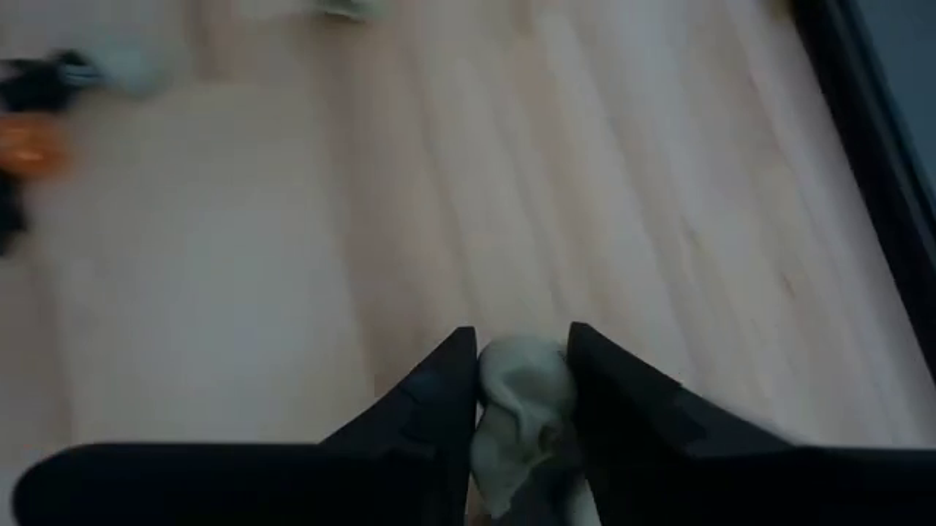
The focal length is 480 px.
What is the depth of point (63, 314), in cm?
18.3
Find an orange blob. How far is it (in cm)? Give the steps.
Pixel: (34, 154)
Opposite edges: (34, 113), (34, 178)
Size in the image = 178 - 113 = 65 px
Actual size: about 2.6 cm
Distance = focal length * actual size / size in the image = 480 * 2.6 / 65 = 19.2 cm
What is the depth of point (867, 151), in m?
0.259
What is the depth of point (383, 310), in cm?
20.5
